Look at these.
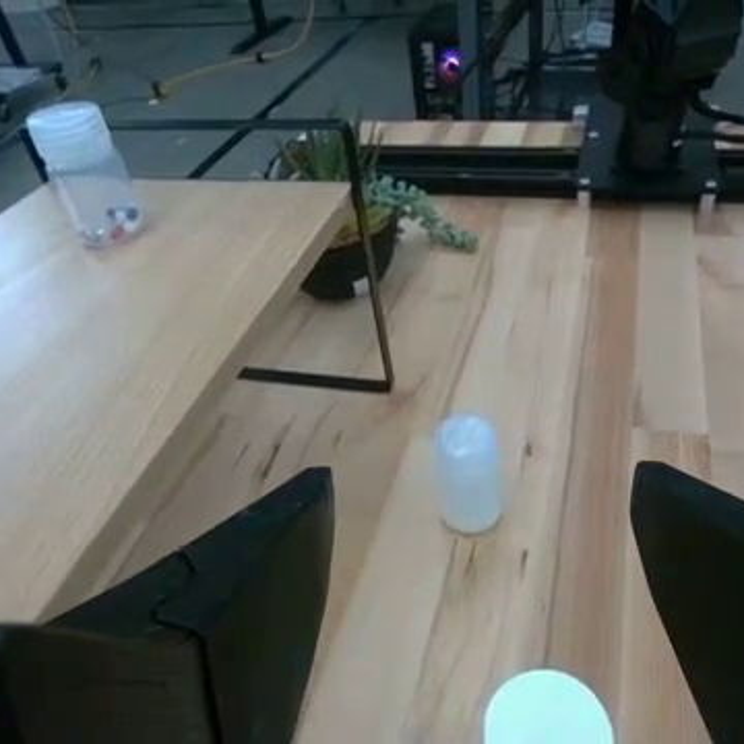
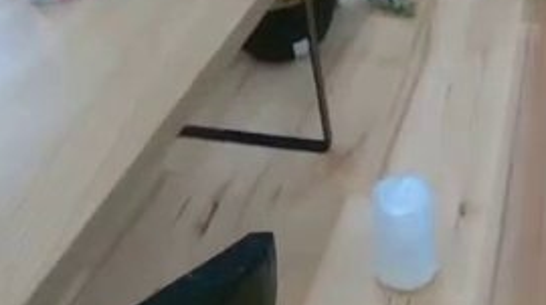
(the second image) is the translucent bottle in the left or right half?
right
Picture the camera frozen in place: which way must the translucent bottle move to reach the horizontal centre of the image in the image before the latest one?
right
